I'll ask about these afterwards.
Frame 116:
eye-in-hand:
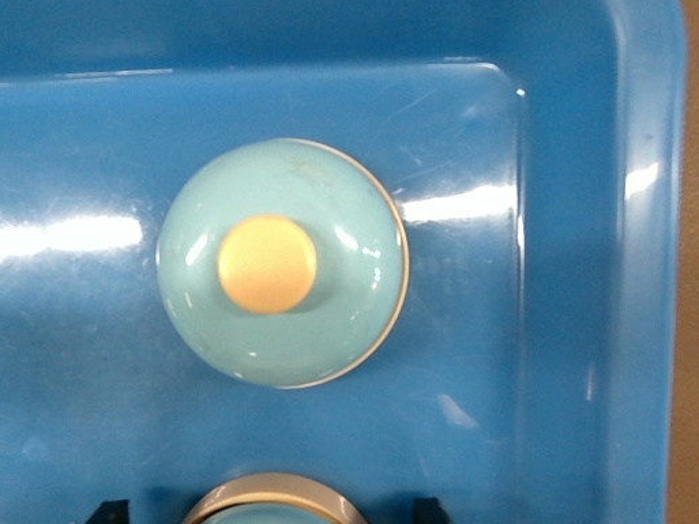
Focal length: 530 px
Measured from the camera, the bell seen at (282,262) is 10.4cm away.
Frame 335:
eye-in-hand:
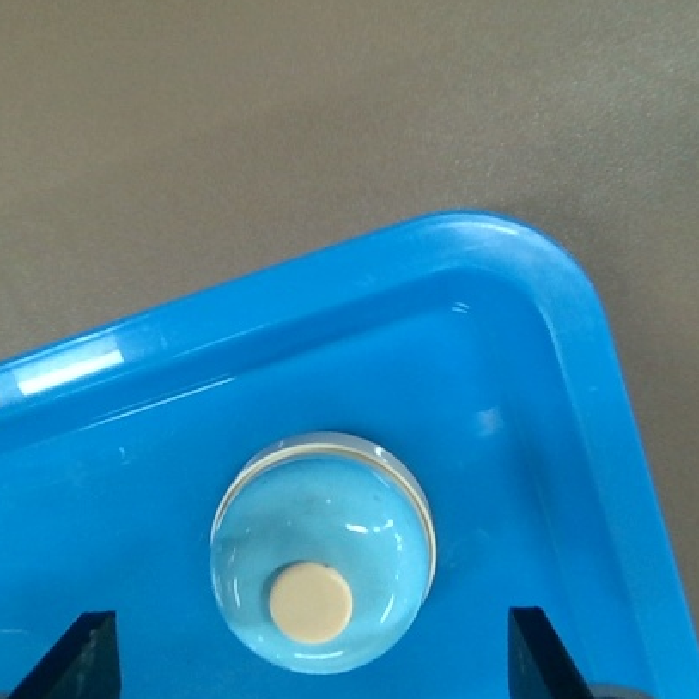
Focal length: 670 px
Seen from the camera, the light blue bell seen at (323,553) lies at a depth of 16.1cm.
